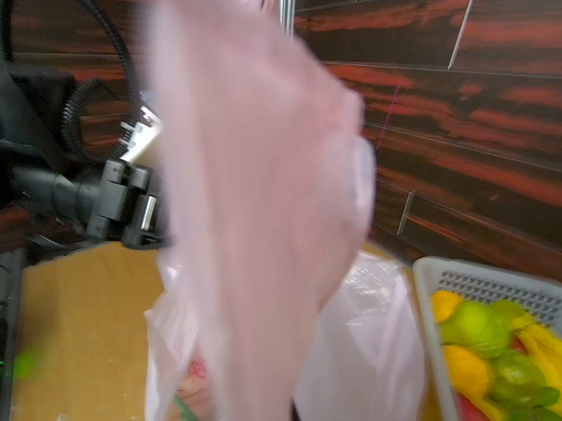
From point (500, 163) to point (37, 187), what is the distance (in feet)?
2.073

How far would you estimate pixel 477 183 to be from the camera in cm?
49.8

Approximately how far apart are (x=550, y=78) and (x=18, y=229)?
1.005 meters

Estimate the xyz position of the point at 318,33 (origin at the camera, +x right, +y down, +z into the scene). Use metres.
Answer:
(0.093, -0.426, 0.679)

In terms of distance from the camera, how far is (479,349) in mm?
361

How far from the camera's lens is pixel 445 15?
468mm

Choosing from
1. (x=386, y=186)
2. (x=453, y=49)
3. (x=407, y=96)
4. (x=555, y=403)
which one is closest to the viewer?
(x=555, y=403)

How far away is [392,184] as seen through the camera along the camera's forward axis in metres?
0.626

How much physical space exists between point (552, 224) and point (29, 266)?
3.186ft

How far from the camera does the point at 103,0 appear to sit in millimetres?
489

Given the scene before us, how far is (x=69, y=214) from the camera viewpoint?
218 millimetres

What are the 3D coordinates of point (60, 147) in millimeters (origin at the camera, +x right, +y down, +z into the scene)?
(-192, -51, 211)

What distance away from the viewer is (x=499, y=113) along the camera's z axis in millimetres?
448

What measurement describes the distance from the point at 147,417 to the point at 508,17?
595mm

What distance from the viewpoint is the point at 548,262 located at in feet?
1.494

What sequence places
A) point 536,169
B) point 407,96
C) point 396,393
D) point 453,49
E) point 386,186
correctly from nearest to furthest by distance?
point 396,393 < point 536,169 < point 453,49 < point 407,96 < point 386,186

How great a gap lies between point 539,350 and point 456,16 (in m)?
0.487

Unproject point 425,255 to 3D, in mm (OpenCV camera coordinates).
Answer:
(318, 93, 611)

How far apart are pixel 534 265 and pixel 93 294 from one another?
2.578 ft

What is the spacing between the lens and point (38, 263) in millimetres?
542

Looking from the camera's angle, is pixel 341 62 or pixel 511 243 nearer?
pixel 511 243

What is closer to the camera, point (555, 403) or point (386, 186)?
point (555, 403)

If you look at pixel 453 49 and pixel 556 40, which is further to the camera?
pixel 453 49
